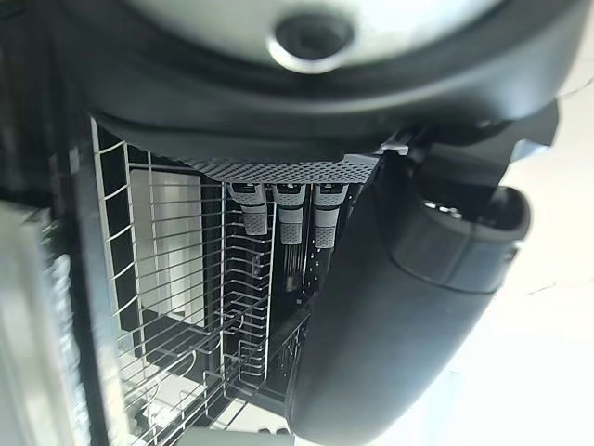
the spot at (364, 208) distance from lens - 7 centimetres
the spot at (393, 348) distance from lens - 7 centimetres
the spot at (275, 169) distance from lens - 12 centimetres
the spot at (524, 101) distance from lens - 5 centimetres
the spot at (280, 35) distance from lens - 5 centimetres
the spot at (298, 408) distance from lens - 9 centimetres
